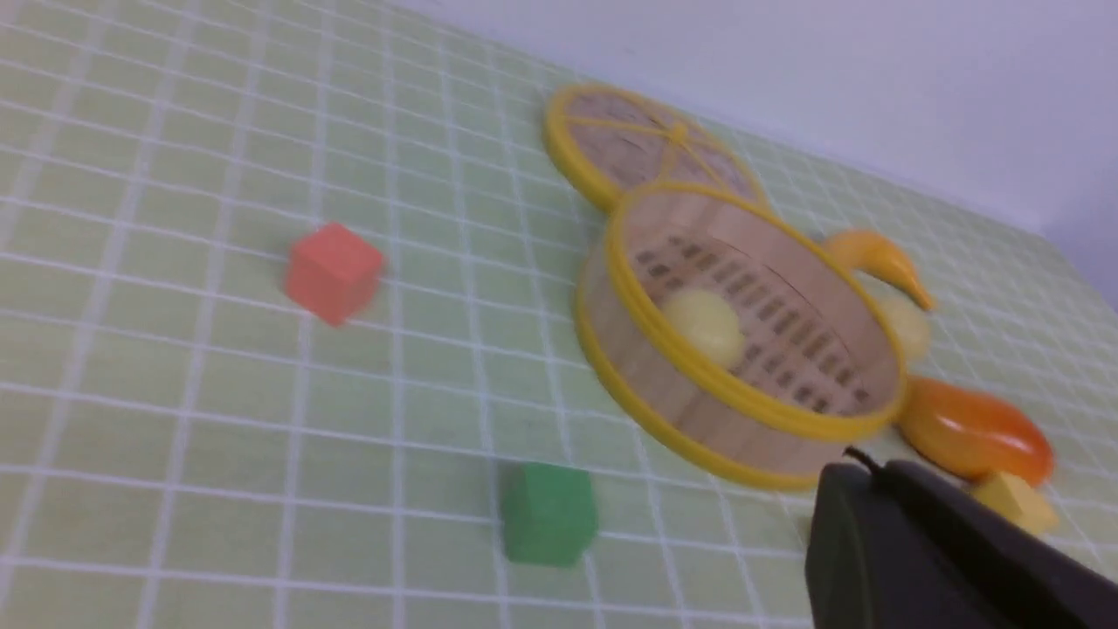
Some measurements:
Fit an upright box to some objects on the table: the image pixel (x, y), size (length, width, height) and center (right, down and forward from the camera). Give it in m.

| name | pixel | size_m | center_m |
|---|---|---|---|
| green block | [548, 512] | [0.037, 0.035, 0.035] | [-0.008, 0.099, 0.381] |
| red block | [334, 273] | [0.042, 0.032, 0.037] | [-0.123, -0.018, 0.431] |

